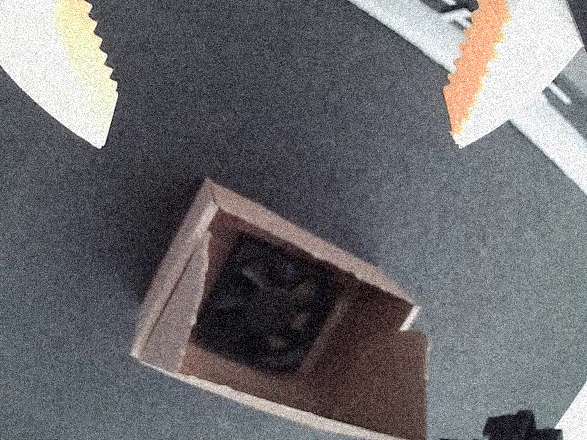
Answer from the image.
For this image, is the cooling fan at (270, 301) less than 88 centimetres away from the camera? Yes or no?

Yes.

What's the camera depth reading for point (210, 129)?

About 39.0 centimetres.

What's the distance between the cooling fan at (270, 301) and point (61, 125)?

About 22.1 centimetres.

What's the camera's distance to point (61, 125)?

About 36.5 centimetres.

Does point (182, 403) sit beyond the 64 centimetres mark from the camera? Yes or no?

No.

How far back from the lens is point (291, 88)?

About 39.4 centimetres.

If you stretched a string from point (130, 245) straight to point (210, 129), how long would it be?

About 11.5 centimetres.

